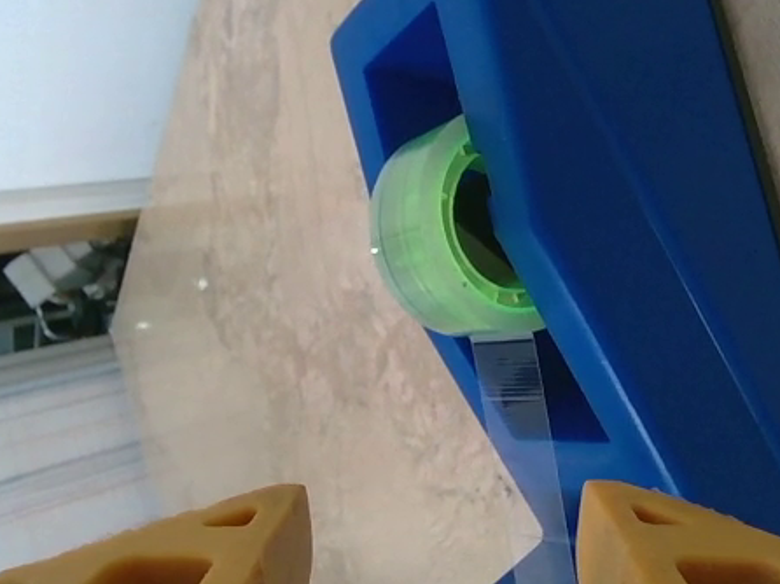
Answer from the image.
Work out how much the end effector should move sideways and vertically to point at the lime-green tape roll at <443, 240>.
left: 0.1 cm, up: 2.3 cm

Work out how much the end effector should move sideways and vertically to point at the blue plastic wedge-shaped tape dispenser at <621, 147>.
right: 3.1 cm, up: 3.6 cm

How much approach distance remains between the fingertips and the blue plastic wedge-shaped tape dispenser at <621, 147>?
5.1 cm

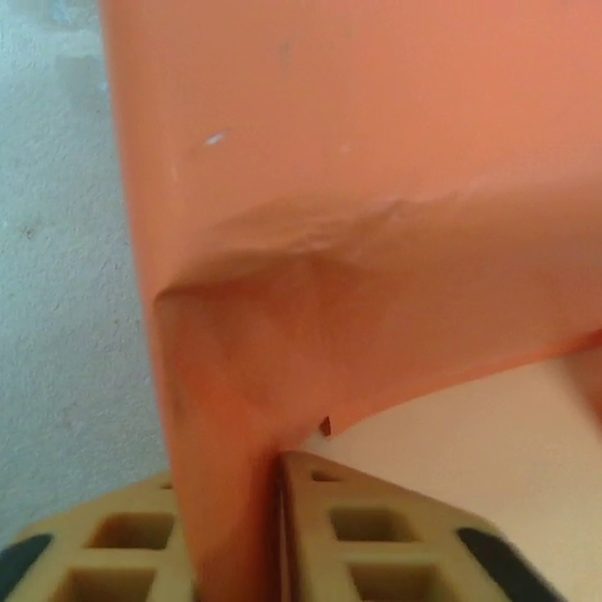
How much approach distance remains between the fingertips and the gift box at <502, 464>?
1.3 cm

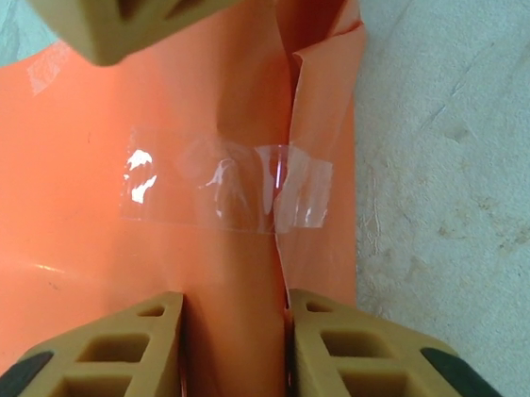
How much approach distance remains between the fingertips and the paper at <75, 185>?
3.7 cm

